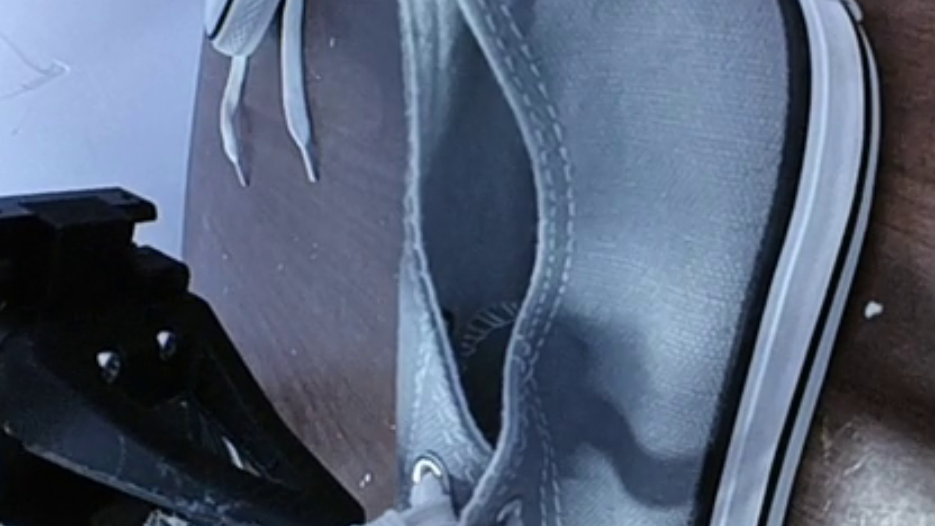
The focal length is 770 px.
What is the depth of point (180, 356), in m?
0.170
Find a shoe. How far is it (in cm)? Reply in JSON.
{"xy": [639, 79], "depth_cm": 11.1}
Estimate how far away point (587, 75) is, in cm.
11.2
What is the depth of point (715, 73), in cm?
10.7
